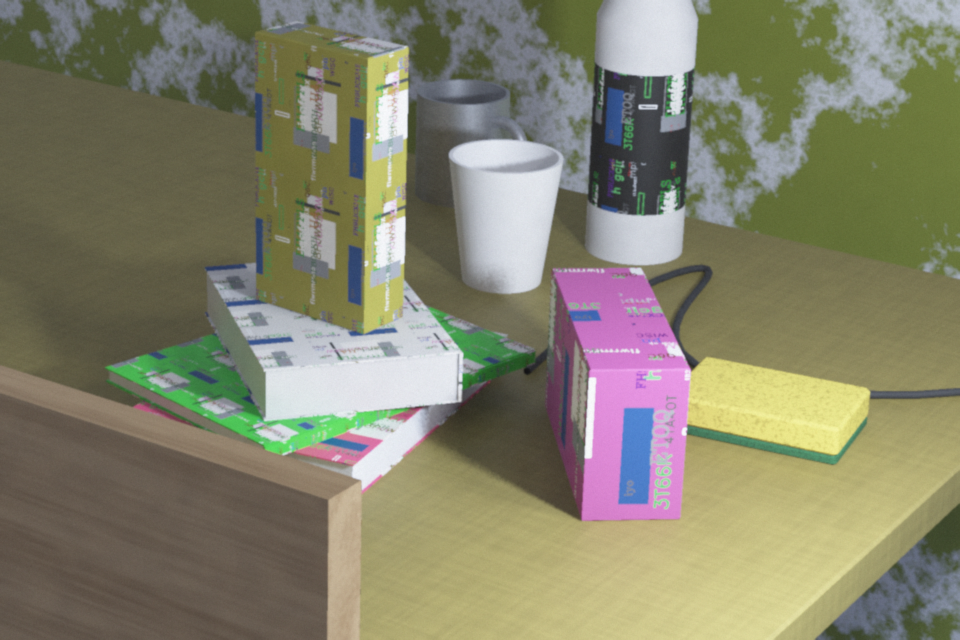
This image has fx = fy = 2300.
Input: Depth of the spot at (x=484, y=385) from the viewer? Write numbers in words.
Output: one hundred fifty-three centimetres
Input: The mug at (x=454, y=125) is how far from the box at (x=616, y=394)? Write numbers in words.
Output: fifty-seven centimetres
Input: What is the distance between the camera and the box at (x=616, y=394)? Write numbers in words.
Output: one hundred thirty-two centimetres
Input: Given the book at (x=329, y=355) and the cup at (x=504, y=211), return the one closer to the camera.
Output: the book
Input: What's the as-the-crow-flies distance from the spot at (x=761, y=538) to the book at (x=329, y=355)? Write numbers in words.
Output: twenty-eight centimetres
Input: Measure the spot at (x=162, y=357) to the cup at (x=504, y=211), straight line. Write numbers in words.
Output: thirty-one centimetres
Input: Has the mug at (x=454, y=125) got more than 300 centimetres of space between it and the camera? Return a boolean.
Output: false
